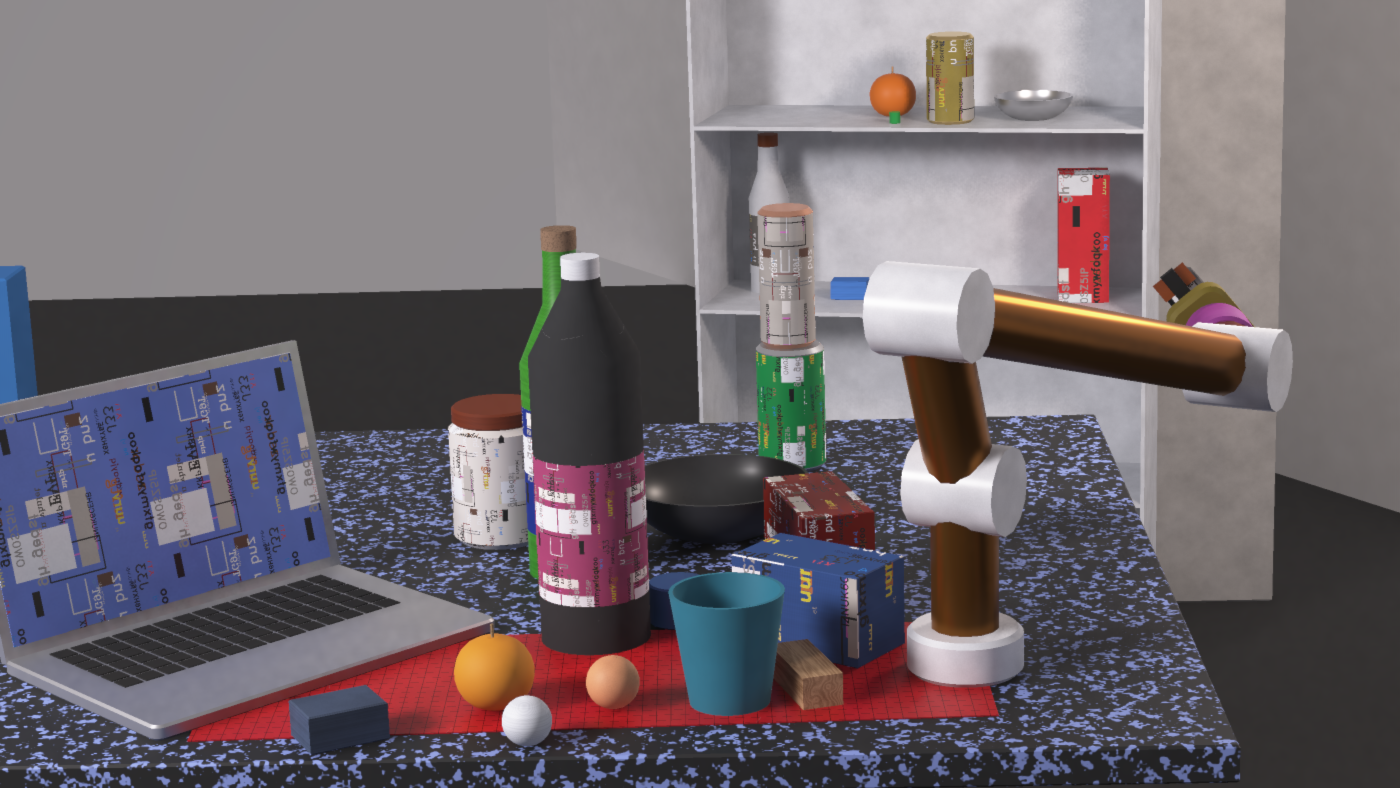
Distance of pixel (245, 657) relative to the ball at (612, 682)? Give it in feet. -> 1.0 feet
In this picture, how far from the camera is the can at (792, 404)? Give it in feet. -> 8.4 feet
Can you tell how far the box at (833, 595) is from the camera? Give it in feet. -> 6.7 feet
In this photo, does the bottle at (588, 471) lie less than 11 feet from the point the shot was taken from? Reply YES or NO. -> YES
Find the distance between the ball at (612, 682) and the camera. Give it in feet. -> 6.4 feet
